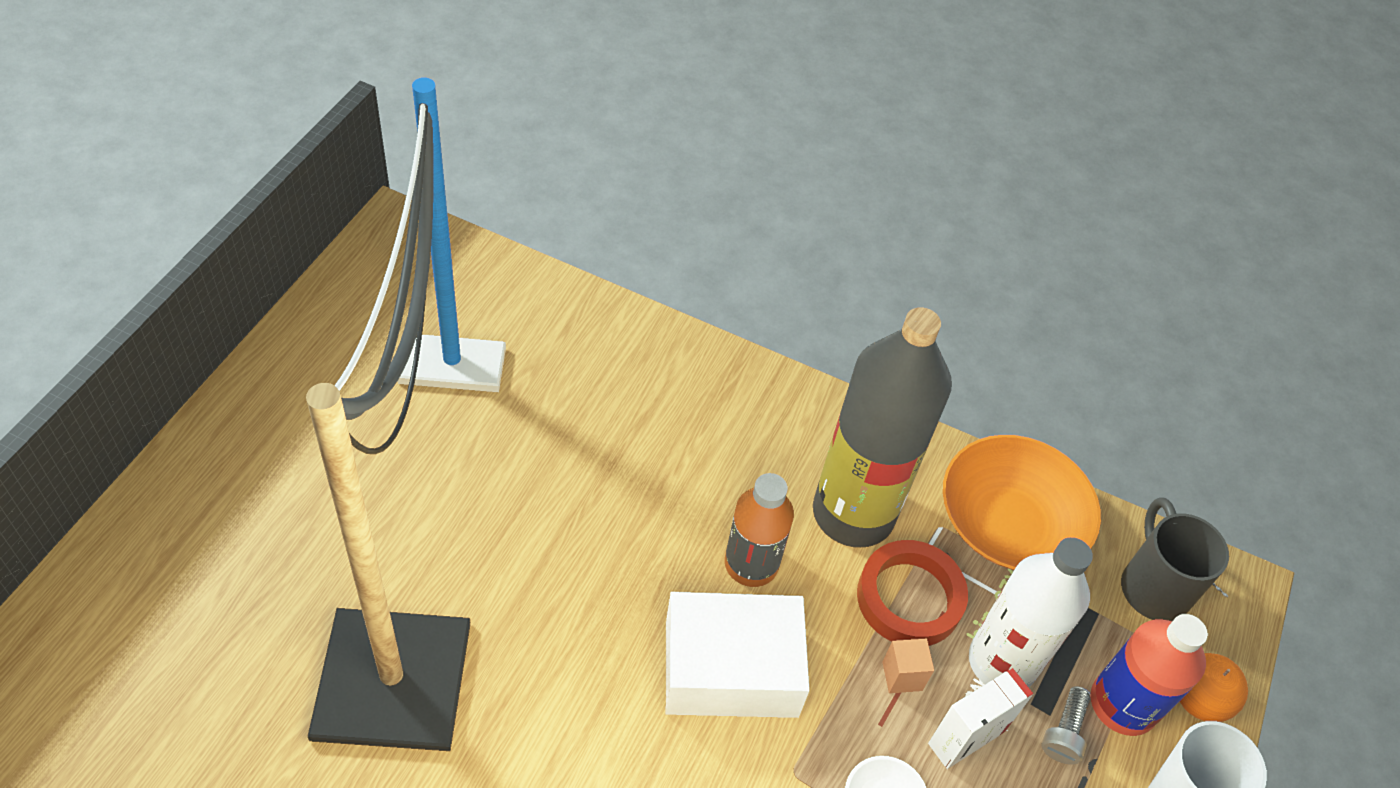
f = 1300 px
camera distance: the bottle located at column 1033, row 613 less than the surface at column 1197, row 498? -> Yes.
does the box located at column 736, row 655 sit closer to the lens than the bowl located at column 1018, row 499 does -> Yes.
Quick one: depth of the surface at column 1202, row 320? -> About 2.63 m.
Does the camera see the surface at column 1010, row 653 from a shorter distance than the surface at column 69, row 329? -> Yes.
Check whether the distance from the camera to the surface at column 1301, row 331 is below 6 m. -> Yes.
